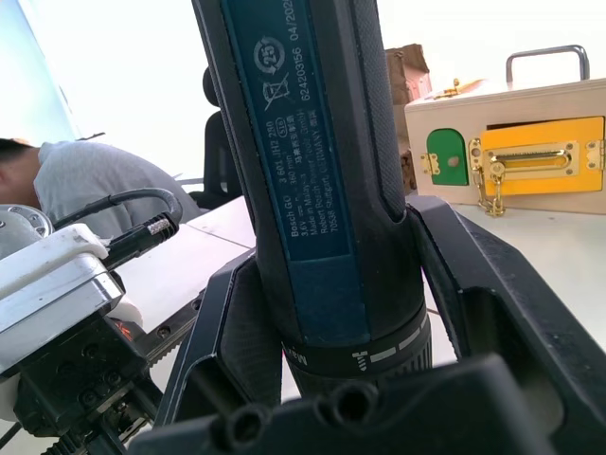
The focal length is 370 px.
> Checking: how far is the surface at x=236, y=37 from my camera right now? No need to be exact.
6 centimetres
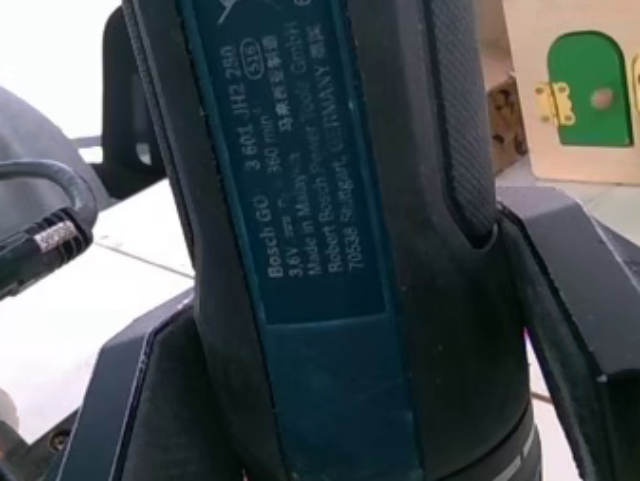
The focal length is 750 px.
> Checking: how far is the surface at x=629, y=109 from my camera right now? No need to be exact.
42 centimetres
